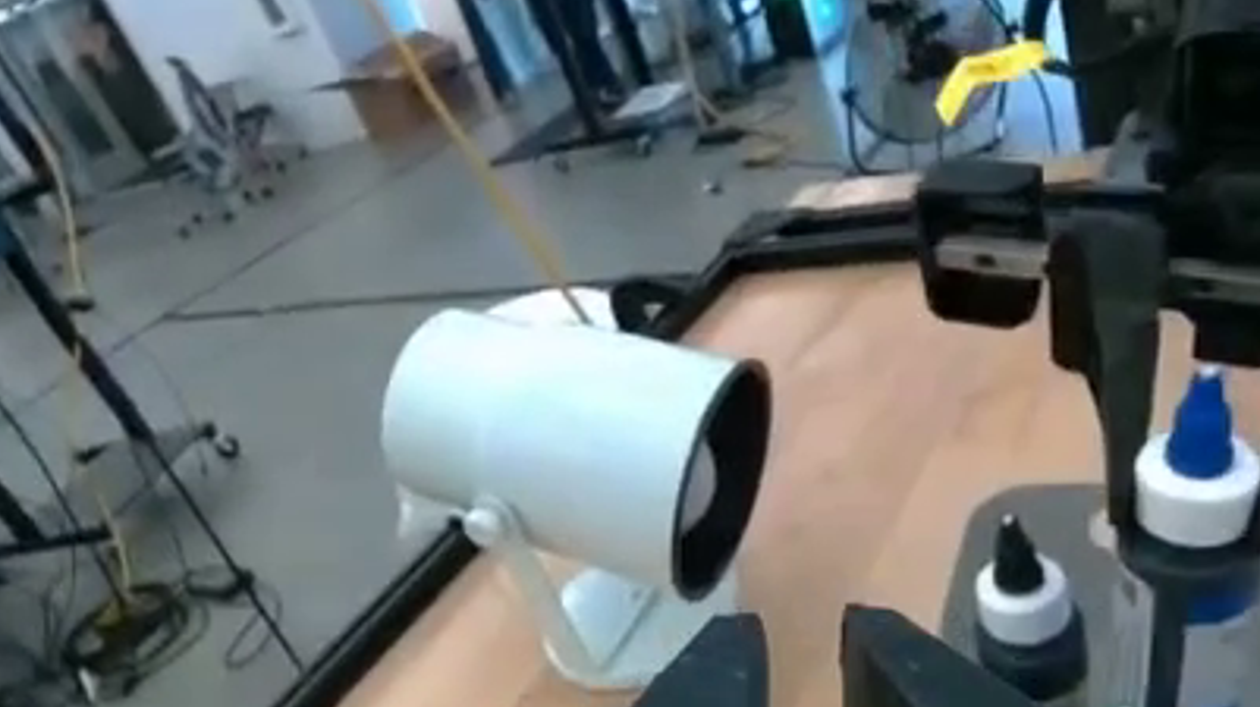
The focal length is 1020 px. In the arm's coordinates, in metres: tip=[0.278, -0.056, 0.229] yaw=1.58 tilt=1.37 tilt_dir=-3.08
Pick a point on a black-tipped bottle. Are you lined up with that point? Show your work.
Black-tipped bottle: pixel (1029, 620)
Going straight down, the gripper lands: below the image
Error right in the image ~ 0.052 m
Error up in the image ~ 0.155 m
Image right, in the arm's axes = (cos(yaw), sin(yaw)) = (cos(1.58), sin(1.58)) = (-0.009, 1.000)
Image up, in the arm's axes = (-sin(yaw), cos(yaw)) = (-1.000, -0.009)
Move = error right * image right + error up * image up = 0.052 * (-0.009, 1.000) + 0.155 * (-1.000, -0.009) = (-0.155, 0.051) m
New position = tip + move = (0.278, -0.056) + (-0.155, 0.051) = (0.123, -0.005) m
Length of the move = sqrt((-0.155)**2 + 0.051**2) = 0.163 m
Lined up (within 0.02 m)? 0.163 >= 0.02, so no
